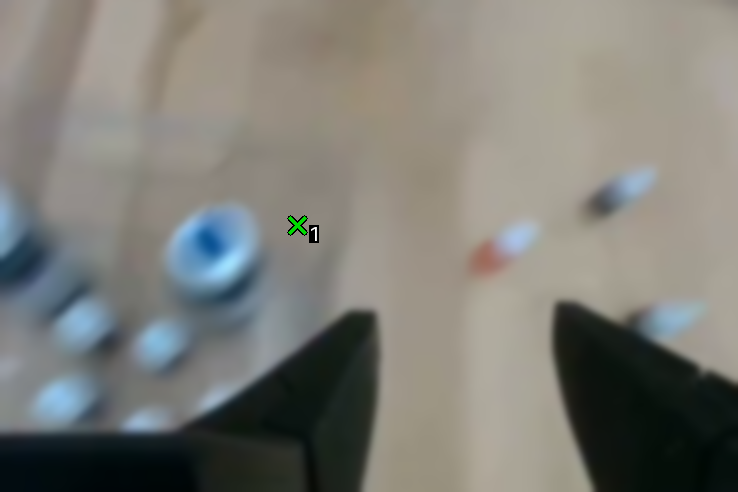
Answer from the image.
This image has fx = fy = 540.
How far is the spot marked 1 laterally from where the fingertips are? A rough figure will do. 8 cm to the left.
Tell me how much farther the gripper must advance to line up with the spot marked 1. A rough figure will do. Roughly 19 cm.
